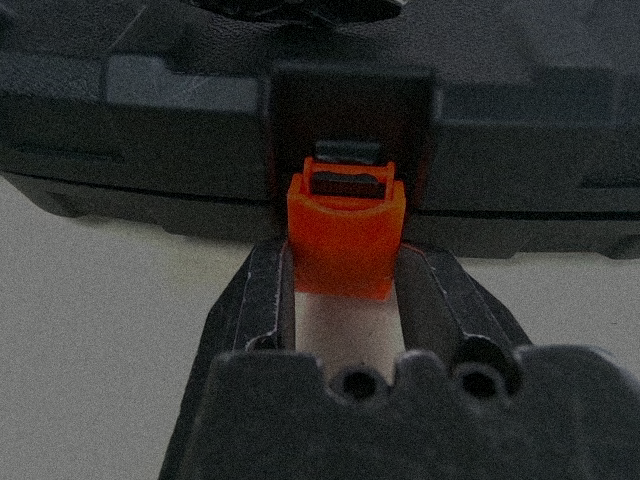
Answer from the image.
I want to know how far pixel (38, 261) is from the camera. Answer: 13.2 cm
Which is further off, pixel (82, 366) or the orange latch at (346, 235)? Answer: pixel (82, 366)
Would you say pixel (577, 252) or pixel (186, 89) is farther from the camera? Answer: pixel (577, 252)
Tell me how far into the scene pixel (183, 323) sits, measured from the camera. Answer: 12.1 cm
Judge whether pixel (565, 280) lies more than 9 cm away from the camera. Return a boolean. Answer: true
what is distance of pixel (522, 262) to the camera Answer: 12.4 cm
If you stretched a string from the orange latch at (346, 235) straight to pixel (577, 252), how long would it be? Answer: 8.6 cm
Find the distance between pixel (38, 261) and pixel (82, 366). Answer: 4.3 cm
